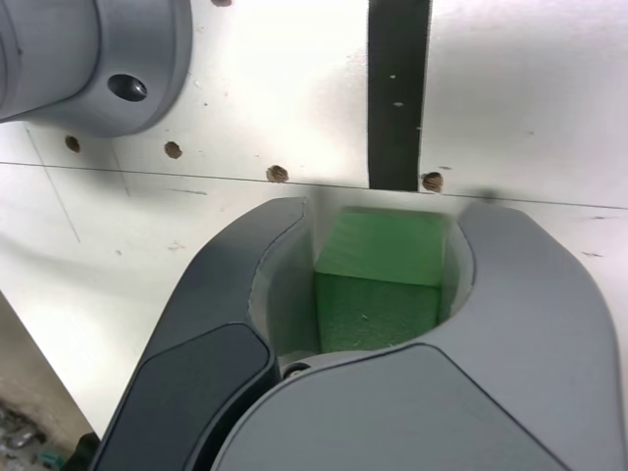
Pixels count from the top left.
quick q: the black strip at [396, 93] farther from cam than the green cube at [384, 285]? yes
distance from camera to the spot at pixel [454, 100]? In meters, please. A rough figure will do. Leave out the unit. 0.13
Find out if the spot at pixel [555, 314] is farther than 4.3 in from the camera no
